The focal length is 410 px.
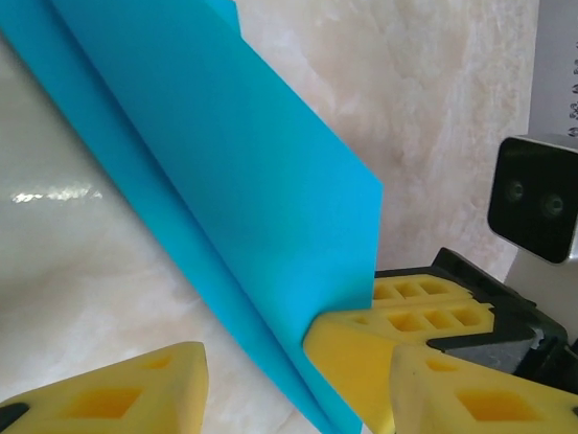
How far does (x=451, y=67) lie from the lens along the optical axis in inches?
11.62

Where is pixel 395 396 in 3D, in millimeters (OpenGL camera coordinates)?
(24, -40, -91)

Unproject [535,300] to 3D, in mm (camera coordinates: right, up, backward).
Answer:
(99, -34, -162)

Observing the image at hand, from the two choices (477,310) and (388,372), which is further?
(477,310)

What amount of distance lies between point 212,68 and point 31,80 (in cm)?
4.1

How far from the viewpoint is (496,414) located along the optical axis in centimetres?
7.3

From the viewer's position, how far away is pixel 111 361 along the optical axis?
4.61 inches

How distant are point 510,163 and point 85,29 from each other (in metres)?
0.143

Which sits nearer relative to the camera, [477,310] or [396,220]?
[477,310]

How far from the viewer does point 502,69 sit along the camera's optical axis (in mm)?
401

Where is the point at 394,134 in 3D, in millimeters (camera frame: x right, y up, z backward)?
(61, 48, -236)

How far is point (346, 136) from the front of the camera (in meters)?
0.198

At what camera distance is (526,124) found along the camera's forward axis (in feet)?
1.695

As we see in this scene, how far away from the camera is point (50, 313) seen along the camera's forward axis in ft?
0.339

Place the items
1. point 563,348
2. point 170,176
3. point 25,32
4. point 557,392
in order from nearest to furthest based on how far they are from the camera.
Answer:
point 557,392, point 25,32, point 170,176, point 563,348

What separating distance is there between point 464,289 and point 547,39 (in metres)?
0.568

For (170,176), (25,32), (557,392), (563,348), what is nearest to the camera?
(557,392)

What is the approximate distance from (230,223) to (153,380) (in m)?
0.049

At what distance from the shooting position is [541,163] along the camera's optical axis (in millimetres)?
136

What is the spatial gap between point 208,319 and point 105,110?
7.6cm

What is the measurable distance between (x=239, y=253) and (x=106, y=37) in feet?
0.208

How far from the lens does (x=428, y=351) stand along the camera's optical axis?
0.278 feet
